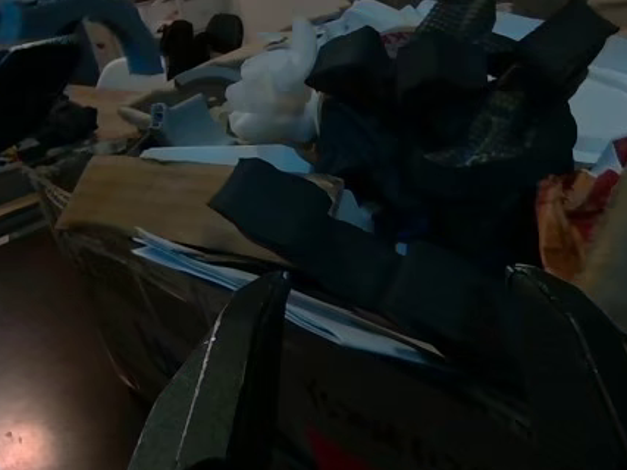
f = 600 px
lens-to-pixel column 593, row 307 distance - 8.6 centimeters
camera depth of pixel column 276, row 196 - 14.1 centimeters
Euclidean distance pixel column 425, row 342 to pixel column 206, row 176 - 9.5 centimeters
